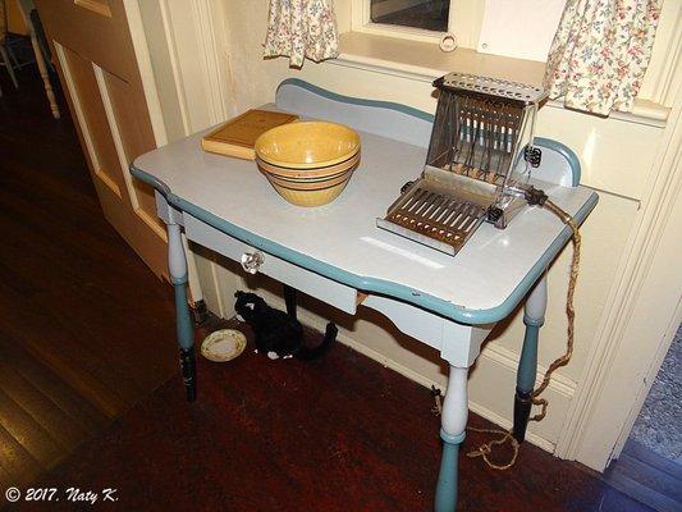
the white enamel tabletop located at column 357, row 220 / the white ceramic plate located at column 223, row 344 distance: 1.04 metres.
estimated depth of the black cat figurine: 2.73 metres.
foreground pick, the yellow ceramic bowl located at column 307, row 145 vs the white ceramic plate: The yellow ceramic bowl.
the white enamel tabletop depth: 1.91 metres.
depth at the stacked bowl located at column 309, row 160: 2.09 metres.
